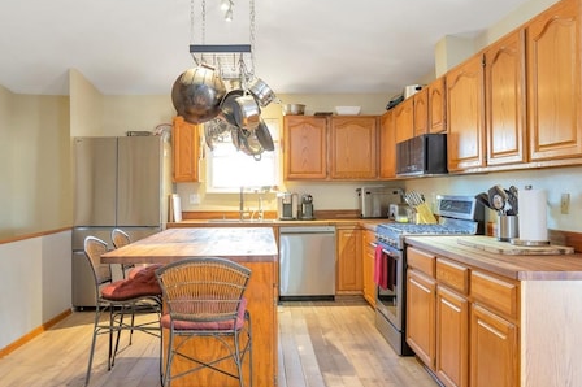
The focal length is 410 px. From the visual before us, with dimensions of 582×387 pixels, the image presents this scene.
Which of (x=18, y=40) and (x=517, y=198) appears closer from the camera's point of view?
(x=517, y=198)

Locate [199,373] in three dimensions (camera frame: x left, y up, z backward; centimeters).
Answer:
(54, -104, -238)

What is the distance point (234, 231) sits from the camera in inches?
143

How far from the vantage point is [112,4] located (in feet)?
10.4

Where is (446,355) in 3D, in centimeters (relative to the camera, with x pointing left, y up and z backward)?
(-93, -97, -254)

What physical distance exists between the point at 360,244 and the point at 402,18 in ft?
8.03

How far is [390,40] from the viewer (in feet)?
12.6

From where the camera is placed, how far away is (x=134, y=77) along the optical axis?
4.56 meters

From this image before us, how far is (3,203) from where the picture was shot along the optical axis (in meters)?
4.65

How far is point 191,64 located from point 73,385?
123 inches

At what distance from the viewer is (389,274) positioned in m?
3.44

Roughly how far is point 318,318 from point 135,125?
3233mm

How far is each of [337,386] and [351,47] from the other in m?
2.98

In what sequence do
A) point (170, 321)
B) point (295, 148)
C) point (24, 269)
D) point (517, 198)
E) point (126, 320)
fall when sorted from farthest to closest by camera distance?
point (295, 148) > point (126, 320) > point (24, 269) > point (517, 198) > point (170, 321)

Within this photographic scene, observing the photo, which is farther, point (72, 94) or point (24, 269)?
point (72, 94)

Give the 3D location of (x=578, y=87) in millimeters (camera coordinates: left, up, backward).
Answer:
(-1262, 468, -1864)

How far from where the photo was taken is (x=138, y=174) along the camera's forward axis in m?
4.32

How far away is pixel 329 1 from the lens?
3.17 m

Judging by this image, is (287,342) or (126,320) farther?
(126,320)

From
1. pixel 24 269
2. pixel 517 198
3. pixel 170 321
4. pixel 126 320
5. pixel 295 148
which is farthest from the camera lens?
pixel 295 148

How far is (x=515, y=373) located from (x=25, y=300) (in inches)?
142

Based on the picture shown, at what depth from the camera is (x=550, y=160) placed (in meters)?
2.08

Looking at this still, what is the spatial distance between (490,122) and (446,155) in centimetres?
71
